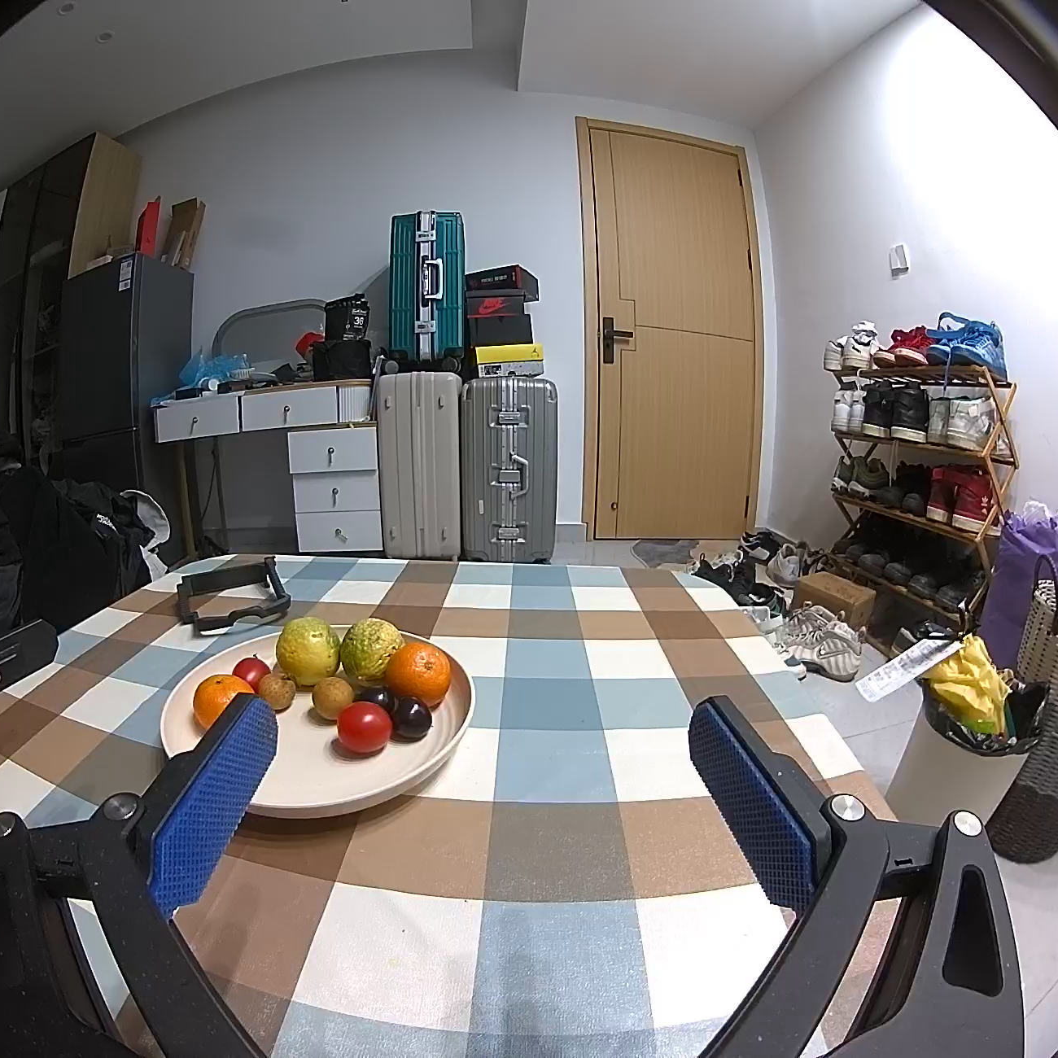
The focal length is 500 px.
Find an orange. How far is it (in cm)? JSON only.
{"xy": [417, 670], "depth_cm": 30.0}
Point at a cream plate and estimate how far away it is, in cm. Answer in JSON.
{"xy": [312, 780], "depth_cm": 24.3}
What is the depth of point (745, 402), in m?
2.21
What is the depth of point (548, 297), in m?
2.05
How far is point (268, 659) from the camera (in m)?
0.35
